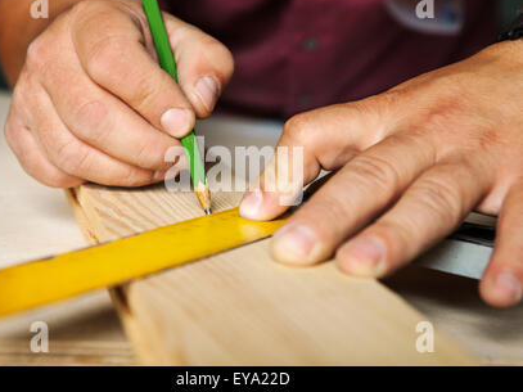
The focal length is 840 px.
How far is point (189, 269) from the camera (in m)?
0.317
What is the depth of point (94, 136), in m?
0.384
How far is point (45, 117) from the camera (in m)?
0.407
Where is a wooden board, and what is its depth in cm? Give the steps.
Position in the image: (251, 301)
Edge pixels: (85, 235), (474, 363)
Size in the image = √((474 − 85)² + (363 − 235)²) = 410 px
Physical size ≈ 14.5 cm
Distance from the camera = focal length × physical size / size in the image = 840 × 14.5 / 410 = 29.7 cm
